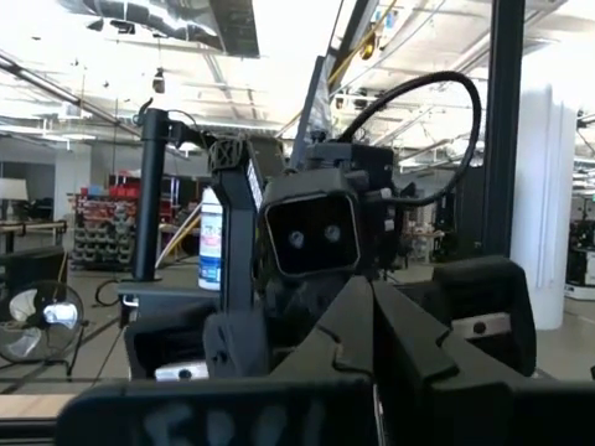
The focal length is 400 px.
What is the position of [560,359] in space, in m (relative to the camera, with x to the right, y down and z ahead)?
(2.070, 1.080, 2.935)

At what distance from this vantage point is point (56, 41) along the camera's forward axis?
460.0 cm

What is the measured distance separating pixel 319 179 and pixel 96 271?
17.858 ft

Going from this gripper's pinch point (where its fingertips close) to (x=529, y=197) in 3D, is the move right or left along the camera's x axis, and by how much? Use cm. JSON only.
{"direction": "right", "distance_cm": 213.6}

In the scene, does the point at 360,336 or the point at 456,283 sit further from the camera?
the point at 456,283

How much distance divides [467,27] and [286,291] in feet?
13.63

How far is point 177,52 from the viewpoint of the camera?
4.77 m

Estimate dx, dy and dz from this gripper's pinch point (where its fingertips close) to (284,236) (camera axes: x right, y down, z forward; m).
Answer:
(-0.027, -0.014, 0.084)

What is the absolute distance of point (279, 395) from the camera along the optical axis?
0.04m

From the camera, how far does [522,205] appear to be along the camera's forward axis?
3.56 metres

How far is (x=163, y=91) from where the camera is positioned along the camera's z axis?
16.799 ft

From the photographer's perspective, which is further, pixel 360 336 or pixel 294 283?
pixel 294 283

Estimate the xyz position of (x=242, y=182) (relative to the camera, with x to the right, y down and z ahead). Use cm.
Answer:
(-7.1, -5.3, 53.4)

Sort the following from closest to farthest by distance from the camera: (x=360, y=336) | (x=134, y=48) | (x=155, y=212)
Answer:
1. (x=360, y=336)
2. (x=155, y=212)
3. (x=134, y=48)

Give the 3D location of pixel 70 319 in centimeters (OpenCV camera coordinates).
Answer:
(-153.1, 65.1, 285.9)

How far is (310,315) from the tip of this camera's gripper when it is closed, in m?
0.09

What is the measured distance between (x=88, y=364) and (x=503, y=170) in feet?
9.89

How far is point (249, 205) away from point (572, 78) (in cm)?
422.4

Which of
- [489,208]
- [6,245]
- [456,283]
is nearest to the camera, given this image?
[456,283]

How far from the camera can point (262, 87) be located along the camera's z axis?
5.02m

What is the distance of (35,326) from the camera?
2.80 meters

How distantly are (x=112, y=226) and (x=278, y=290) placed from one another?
17.694 ft

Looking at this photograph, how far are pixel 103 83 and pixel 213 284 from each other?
524.0 centimetres

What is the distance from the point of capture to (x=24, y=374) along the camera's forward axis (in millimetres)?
2647

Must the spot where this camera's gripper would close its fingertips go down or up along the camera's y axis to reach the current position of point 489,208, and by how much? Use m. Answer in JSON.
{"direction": "up", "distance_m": 0.040}

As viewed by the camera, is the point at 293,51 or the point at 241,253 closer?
the point at 241,253

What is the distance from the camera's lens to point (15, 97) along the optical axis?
5.13 m
